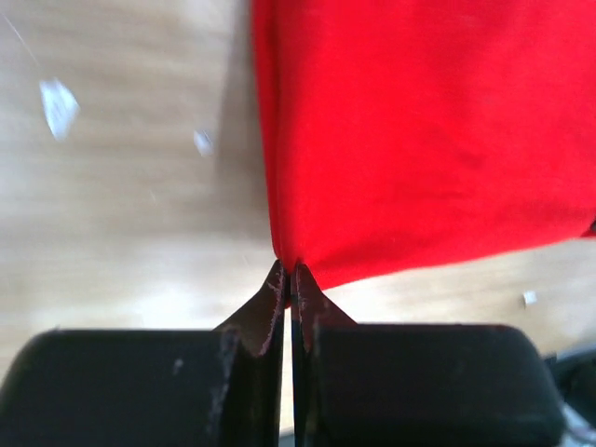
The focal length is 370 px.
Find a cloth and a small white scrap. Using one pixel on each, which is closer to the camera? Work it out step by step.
Cloth: at (429, 125), depth ≈ 16.4 cm
Small white scrap: at (60, 106), depth ≈ 11.6 cm
Compare the depths: 11.6 < 16.4
Closer: small white scrap
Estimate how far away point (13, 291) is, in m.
0.14
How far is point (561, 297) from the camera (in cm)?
33.1
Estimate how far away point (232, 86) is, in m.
0.13
